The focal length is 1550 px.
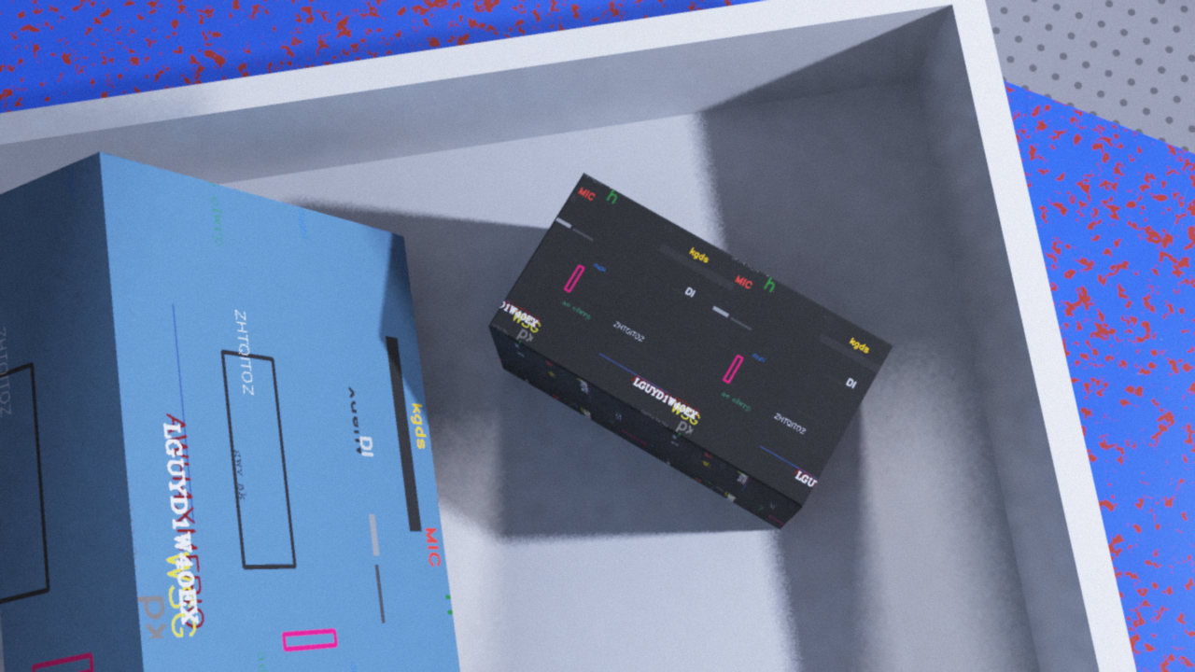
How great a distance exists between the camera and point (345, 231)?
1.816ft

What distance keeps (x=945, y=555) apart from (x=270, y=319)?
0.870ft

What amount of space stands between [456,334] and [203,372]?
0.147 m

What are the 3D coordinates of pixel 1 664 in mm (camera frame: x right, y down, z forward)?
(-223, 123, 579)

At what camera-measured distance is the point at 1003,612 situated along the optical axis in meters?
0.578

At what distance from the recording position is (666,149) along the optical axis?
62.1cm

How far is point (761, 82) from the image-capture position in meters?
0.602

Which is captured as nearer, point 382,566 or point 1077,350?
point 382,566

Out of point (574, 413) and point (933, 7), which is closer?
point (933, 7)

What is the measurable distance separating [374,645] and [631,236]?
16.3 cm

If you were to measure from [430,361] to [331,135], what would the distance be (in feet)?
0.310

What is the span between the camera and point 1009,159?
54.2 cm

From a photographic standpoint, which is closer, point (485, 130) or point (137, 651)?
point (137, 651)

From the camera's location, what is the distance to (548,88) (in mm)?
575

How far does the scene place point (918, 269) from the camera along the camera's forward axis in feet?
1.996

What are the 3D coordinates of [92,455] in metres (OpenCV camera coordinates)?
(-0.145, 0.034, 0.446)

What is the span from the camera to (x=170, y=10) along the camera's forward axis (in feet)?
2.099

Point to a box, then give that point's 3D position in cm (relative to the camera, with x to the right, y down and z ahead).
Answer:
(685, 351), at (3.0, 0.5, 52.6)
